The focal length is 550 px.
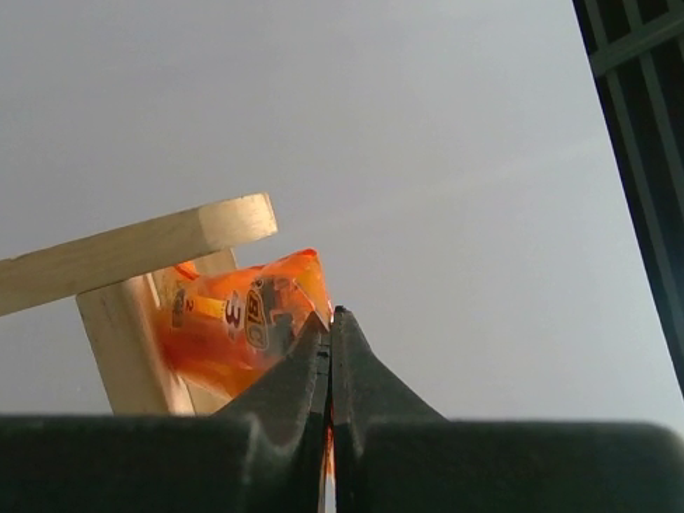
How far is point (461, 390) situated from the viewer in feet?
1.939

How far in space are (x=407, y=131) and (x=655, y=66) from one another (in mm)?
1694

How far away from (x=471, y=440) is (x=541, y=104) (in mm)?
664

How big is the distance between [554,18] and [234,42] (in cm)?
38.0

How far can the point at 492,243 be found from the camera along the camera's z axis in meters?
0.607

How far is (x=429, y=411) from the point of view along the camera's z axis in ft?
0.273

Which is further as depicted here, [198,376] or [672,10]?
[672,10]

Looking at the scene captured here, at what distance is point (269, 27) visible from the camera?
53.5 centimetres

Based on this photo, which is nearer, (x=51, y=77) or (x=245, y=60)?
(x=51, y=77)

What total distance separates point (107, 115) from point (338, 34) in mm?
240

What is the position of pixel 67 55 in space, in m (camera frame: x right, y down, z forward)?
(-0.240, -0.176, 0.473)

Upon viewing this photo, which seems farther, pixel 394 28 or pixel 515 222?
pixel 515 222

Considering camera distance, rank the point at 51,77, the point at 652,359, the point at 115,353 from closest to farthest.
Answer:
the point at 115,353 → the point at 51,77 → the point at 652,359

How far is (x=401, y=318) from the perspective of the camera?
0.572 m

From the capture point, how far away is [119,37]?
1.606 feet

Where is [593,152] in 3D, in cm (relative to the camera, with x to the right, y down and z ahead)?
(29.9, -12.4, 65.3)

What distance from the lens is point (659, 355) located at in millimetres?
670

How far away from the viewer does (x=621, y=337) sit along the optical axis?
2.146 ft

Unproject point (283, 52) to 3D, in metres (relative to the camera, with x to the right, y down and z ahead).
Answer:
(-0.057, -0.201, 0.539)

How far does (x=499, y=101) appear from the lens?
2.014 ft

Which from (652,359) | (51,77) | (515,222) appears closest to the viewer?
(51,77)

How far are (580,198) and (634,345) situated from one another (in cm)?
18.9

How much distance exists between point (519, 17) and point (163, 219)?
1.954 ft
